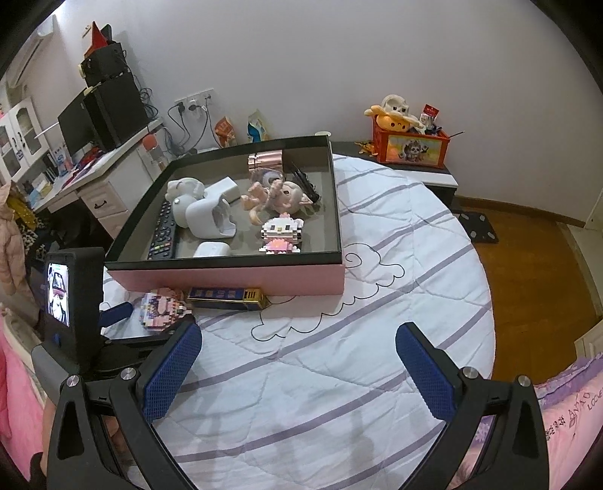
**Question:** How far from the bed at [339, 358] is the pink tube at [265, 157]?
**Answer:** Looks like 11.1 inches.

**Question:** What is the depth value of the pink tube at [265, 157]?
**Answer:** Around 12.5 inches.

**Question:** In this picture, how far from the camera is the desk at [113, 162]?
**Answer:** About 28.9 inches from the camera.

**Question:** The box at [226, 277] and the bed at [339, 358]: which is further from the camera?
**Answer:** The box.

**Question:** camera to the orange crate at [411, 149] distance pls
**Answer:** Roughly 32.7 inches from the viewpoint.

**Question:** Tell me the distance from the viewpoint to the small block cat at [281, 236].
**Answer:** Somewhere near 9.4 inches.

